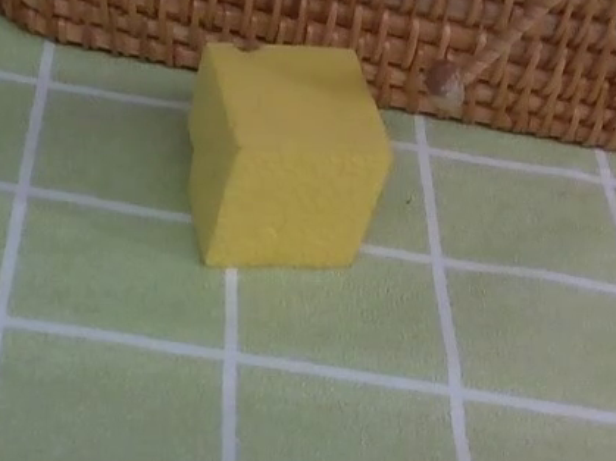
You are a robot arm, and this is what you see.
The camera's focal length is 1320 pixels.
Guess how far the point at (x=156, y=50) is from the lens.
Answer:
34.4 centimetres
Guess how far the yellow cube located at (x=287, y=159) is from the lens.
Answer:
27.6 centimetres
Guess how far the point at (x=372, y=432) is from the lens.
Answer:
27.6 centimetres
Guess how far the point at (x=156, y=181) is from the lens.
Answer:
31.5 centimetres
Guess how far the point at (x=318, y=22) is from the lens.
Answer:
33.7 centimetres
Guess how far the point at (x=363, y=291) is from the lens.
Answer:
30.8 centimetres
